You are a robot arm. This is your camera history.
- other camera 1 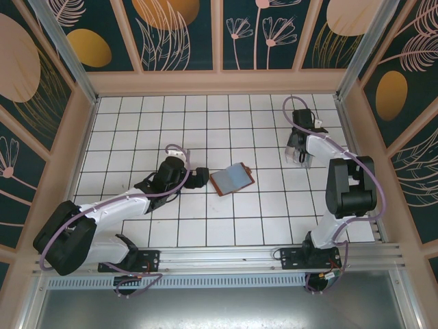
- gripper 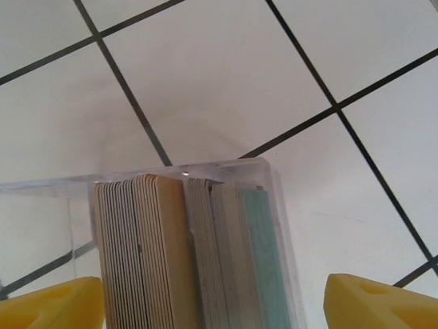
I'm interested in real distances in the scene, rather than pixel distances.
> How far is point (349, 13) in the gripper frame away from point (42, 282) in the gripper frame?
about 0.230m
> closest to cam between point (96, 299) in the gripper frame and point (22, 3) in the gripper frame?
point (96, 299) in the gripper frame
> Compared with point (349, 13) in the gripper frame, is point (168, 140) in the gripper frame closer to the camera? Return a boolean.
true
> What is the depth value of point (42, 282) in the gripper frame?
about 0.150m
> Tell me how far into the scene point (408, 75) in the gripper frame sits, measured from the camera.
about 0.195m
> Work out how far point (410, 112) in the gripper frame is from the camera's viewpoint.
about 0.191m
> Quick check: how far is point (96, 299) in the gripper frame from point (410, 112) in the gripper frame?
about 0.194m
